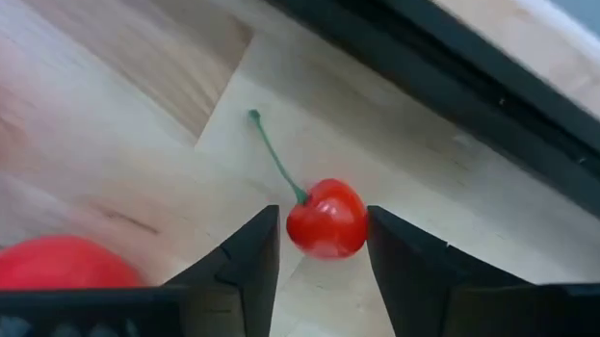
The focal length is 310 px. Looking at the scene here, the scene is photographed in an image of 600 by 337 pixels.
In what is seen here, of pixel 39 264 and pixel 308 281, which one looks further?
pixel 308 281

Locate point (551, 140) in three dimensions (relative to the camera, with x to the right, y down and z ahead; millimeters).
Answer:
(74, -8, 91)

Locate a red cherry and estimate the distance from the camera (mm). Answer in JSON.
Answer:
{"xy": [327, 218], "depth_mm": 91}

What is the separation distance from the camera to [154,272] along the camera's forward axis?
0.127 meters

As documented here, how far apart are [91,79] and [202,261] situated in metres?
0.078

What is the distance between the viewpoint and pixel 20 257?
9.4 centimetres

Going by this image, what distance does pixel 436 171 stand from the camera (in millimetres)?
110

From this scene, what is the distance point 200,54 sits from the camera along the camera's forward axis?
9.9cm

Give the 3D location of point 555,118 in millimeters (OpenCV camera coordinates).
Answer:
(71, -14, 86)

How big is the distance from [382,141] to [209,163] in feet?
0.200

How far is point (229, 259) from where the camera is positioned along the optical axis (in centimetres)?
6.7

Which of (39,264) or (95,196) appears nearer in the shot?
(39,264)

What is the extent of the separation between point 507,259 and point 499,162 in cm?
4.1

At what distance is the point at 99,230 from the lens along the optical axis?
122mm

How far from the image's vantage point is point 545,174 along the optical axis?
0.317ft

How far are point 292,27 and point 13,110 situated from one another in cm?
10.0

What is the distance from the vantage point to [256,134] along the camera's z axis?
10.7 cm
